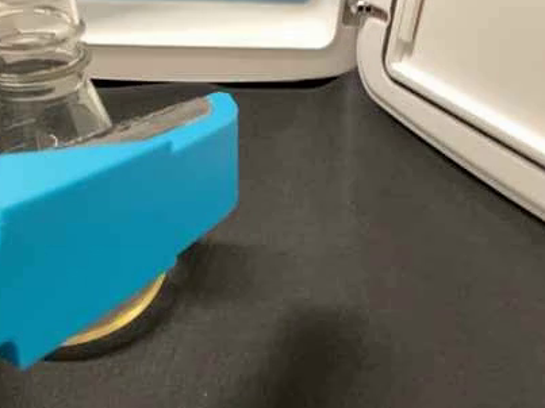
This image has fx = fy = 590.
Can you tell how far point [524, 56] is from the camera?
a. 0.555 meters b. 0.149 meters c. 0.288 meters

c. 0.288 meters

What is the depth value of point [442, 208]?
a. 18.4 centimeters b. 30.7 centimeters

b. 30.7 centimeters

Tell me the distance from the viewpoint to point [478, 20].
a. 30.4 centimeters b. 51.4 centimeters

a. 30.4 centimeters

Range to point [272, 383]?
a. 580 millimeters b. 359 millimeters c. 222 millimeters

c. 222 millimeters

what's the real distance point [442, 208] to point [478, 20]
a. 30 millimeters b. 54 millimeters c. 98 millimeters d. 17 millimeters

c. 98 millimeters

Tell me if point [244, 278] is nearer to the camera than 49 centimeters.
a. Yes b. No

a. Yes

